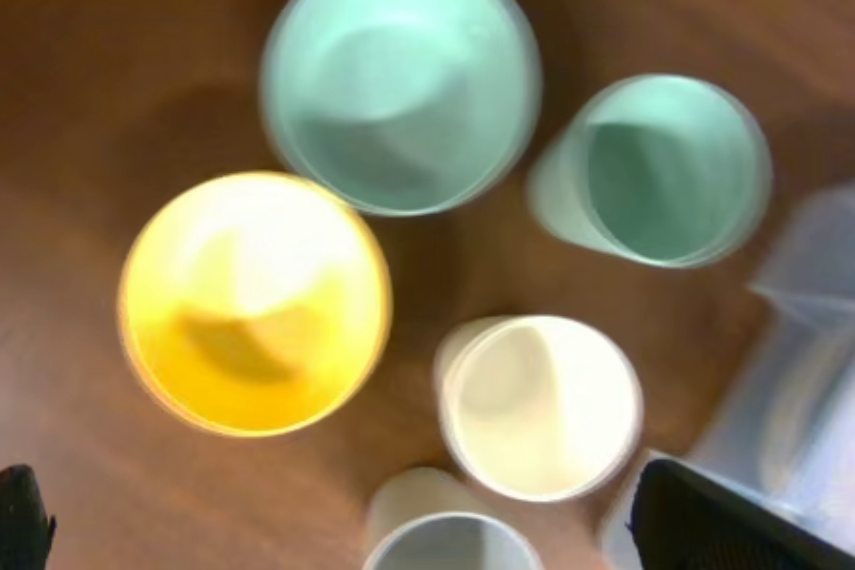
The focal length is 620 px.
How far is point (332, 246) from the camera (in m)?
0.313
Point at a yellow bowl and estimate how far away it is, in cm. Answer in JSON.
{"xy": [254, 305], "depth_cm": 32.9}
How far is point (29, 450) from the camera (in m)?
0.331
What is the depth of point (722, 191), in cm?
25.6
